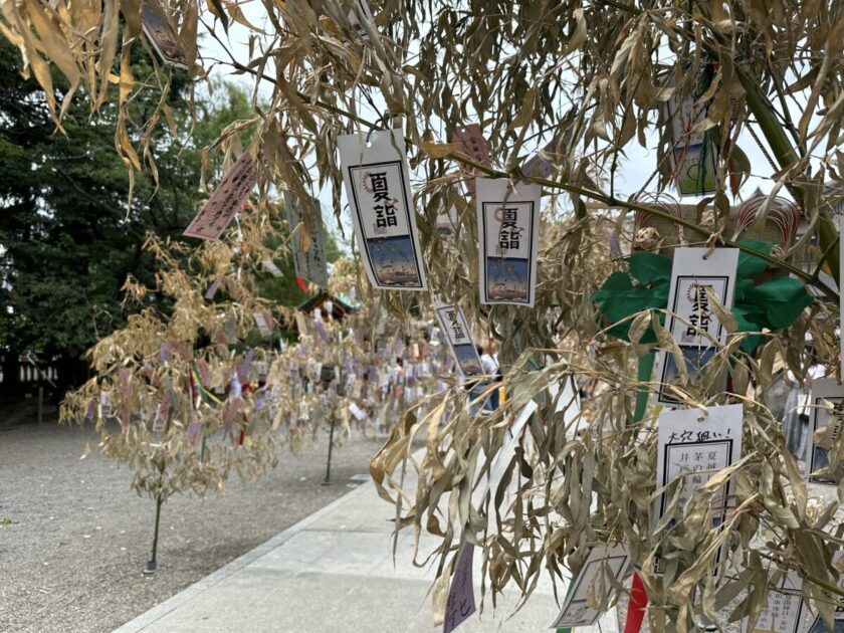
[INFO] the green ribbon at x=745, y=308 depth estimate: 1.09 m.
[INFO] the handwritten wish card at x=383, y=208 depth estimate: 1.05 m.
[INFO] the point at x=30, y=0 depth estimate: 0.74 m.
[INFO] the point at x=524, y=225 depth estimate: 1.10 m.
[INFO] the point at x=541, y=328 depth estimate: 1.28 m.
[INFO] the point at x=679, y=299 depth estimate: 1.05 m.
